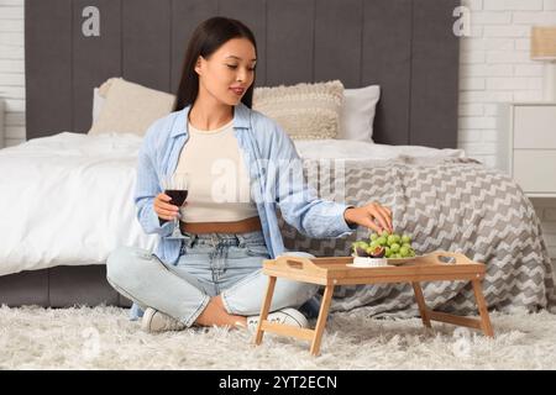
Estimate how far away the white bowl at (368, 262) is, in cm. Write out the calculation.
Edges: (352, 261), (388, 263)
Real size ≈ 8.7 cm
Size in pixels = √((388 − 352)² + (263 − 261)²) = 36 px
Focal length ≈ 1070 px
Depth = focal length × real size ÷ size in pixels = 1070 × 8.7 ÷ 36 = 258.6 cm
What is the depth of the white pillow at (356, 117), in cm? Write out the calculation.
Edges: (365, 86), (356, 141)
Real size ≈ 27.5 cm
Size in pixels = √((365 − 356)² + (141 − 86)²) = 56 px
Depth = focal length × real size ÷ size in pixels = 1070 × 27.5 ÷ 56 = 525.4 cm
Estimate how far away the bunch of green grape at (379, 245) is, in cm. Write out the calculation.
Edges: (352, 245), (412, 245)
Real size ≈ 15.0 cm
Size in pixels = 412 − 352 = 60 px
Depth = focal length × real size ÷ size in pixels = 1070 × 15.0 ÷ 60 = 267.5 cm
